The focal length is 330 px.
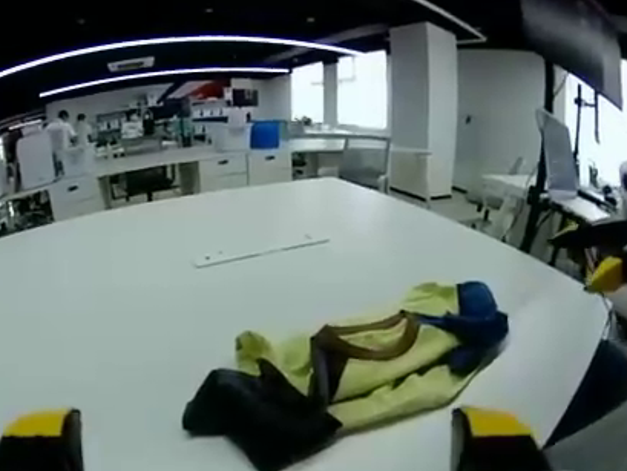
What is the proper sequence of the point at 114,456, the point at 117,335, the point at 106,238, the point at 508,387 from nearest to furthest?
the point at 114,456, the point at 508,387, the point at 117,335, the point at 106,238

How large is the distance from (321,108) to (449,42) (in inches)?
133.39

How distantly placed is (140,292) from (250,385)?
0.323 meters

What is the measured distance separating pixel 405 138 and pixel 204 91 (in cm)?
440.2

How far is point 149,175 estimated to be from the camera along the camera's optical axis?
9.954 feet

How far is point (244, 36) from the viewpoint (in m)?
4.675

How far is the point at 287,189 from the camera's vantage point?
1194mm

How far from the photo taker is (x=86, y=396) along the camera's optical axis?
261 mm

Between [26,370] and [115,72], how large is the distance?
7158mm

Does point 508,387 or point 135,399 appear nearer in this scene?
point 135,399

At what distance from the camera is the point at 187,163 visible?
2593 millimetres

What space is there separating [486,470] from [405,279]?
522 mm

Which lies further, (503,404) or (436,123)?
(436,123)

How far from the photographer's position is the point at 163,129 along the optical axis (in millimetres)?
5483

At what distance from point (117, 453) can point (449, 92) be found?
5217mm

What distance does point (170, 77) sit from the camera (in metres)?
6.081

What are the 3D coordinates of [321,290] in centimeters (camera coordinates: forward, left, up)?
(51.9, -1.3, -8.9)

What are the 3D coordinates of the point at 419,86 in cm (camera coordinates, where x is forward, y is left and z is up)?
(418.4, -158.7, 217.4)

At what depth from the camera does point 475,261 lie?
664 millimetres

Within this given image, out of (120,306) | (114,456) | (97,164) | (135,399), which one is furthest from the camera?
(97,164)

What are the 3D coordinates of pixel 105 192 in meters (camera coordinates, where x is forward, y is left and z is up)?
(2.144, 1.606, 0.390)

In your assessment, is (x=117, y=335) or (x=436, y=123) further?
(x=436, y=123)

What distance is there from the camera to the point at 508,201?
6.979 ft
